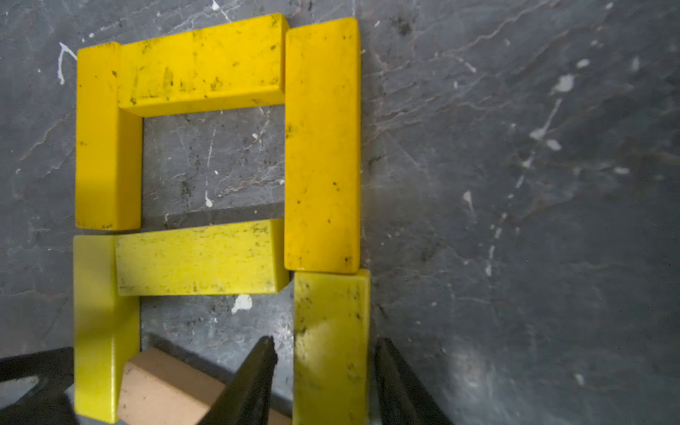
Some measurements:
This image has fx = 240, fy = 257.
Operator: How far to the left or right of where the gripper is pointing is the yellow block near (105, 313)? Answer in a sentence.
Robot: The TCP must translate sideways to align with the yellow block near (105, 313), by 114 mm left.
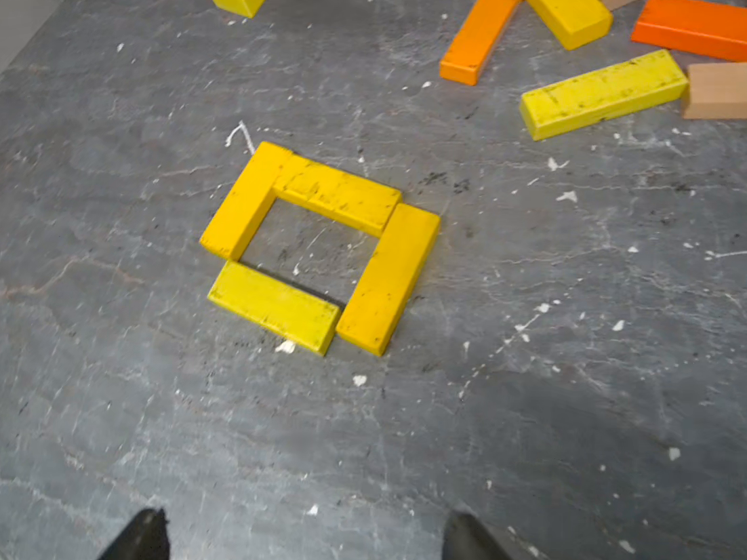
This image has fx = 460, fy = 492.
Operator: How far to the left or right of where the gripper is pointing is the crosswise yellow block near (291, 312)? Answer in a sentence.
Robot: The TCP must translate sideways to align with the crosswise yellow block near (291, 312), by 14 mm left.
